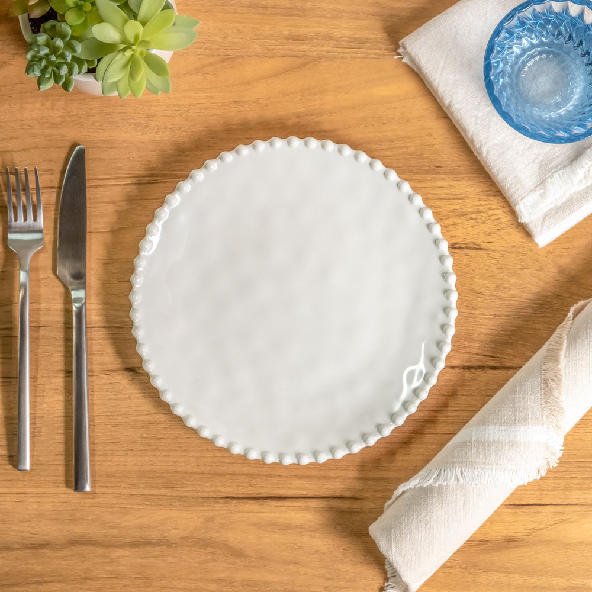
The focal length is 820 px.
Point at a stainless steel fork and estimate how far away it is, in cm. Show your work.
Pixel: (25, 250)
Endpoints: (25, 169), (25, 470)
Size in the image = 470 - 169 = 301 px
True size ≈ 19.9 cm
Depth = focal length × true size / size in the image = 820 × 19.9 / 301 = 54.2 cm
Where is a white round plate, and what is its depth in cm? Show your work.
Pixel: (293, 301)
Endpoints: (217, 445), (369, 158)
Size in the image = √((369 - 217)² + (445 - 158)²) = 325 px
True size ≈ 21.0 cm
Depth = focal length × true size / size in the image = 820 × 21.0 / 325 = 53.0 cm
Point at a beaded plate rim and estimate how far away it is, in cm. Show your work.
Pixel: (406, 401)
Endpoints: (157, 209), (430, 387)
Size in the image = √((430 - 157)² + (387 - 209)²) = 326 px
True size ≈ 20.9 cm
Depth = focal length × true size / size in the image = 820 × 20.9 / 326 = 52.6 cm
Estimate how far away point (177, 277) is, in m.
0.527
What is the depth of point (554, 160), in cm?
54.5
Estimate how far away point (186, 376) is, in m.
0.524
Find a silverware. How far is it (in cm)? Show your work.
Pixel: (79, 298)
Endpoints: (74, 151), (81, 489)
Size in the image = √((81 - 74)² + (489 - 151)²) = 338 px
True size ≈ 22.4 cm
Depth = focal length × true size / size in the image = 820 × 22.4 / 338 = 54.3 cm
